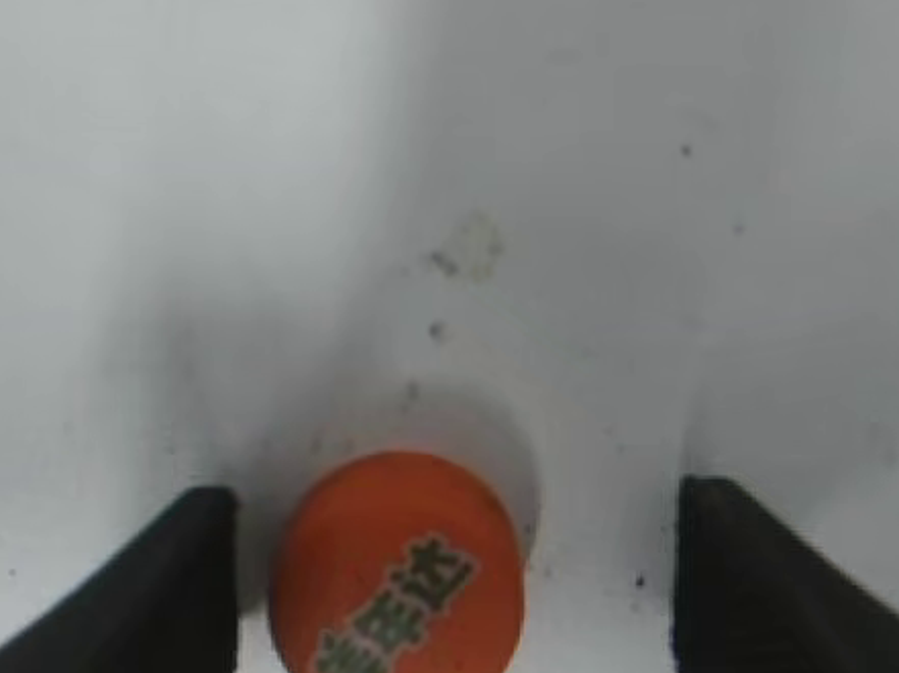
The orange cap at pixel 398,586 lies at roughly 0.10 m from the camera.
